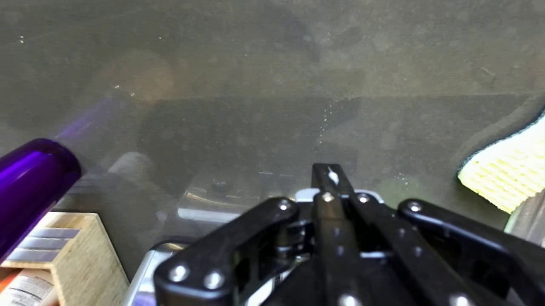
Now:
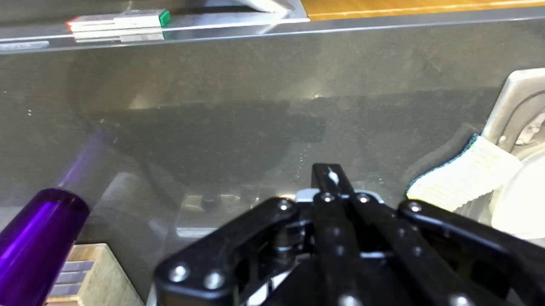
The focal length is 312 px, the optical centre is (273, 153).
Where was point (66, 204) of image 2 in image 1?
[57, 158]
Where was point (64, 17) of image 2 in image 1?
out of view
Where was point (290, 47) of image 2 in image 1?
out of view
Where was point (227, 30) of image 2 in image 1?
out of view
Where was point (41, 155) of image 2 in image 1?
[34, 95]
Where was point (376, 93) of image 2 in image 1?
[425, 28]
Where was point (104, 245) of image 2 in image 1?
[95, 215]
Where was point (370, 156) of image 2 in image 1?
[412, 119]
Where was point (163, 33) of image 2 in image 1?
out of view
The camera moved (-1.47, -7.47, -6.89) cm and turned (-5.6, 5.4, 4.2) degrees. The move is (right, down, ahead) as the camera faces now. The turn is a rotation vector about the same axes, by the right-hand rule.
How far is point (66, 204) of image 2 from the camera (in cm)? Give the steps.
Match in image 1: (57, 158)
Lens distortion: small
With the camera's turn undone = (57, 158) rotated by (5.6, -5.4, -4.2) degrees = (10, 145)
Parallax in y = 145 - 204 = -59 px
Pixels from centre = 145 - 153 = -8 px
Depth = (focal length * move down - pixels from centre * move ahead) / parallax = (312 * (-7.47) - (-8) * (-6.89)) / (-59) = (-2330.64 - 55.12) / (-59) = -2385.76 / (-59) = 40.4 cm
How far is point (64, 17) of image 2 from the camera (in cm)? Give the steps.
Match in image 1: out of view, so can't triangulate
Depth ~ 36.3 cm
